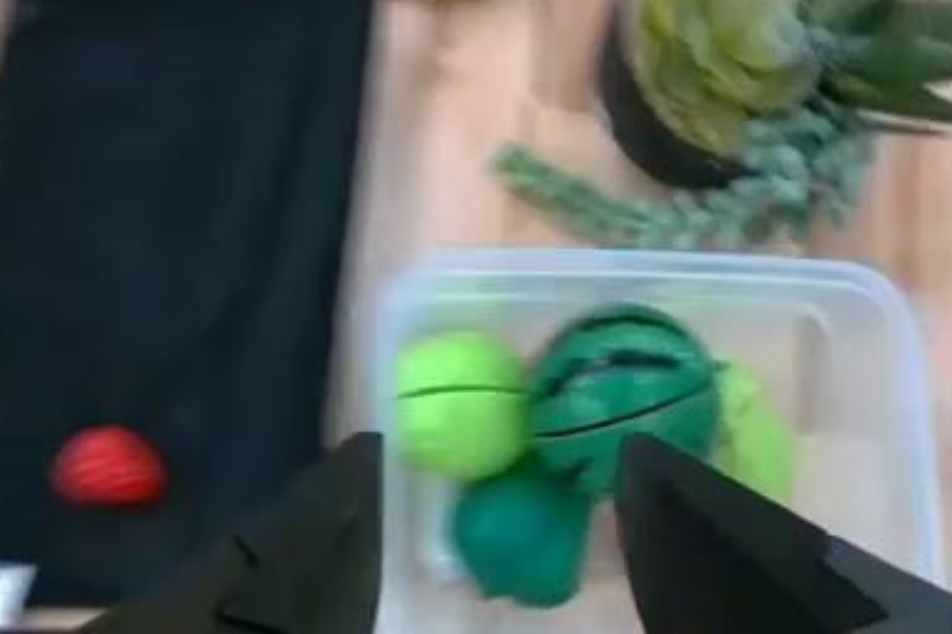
Which item is bigger in physical size, the red berry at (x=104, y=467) or the black cloth at (x=127, y=304)?
A. the black cloth B. the red berry
A
Which is it in the photo: is the toy melon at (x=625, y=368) to the left or to the right of the red berry?
A. right B. left
A
Where the toy melon is the reference, is the black cloth at (x=127, y=304) right or left of it in the photo?
A. right B. left
B
To get to the red berry, does the black cloth at (x=127, y=304) need to travel up or down in the frame?
A. down B. up
A
From the red berry, which vertical direction in the image leads to the toy melon? Select up or down.
A. down B. up
B
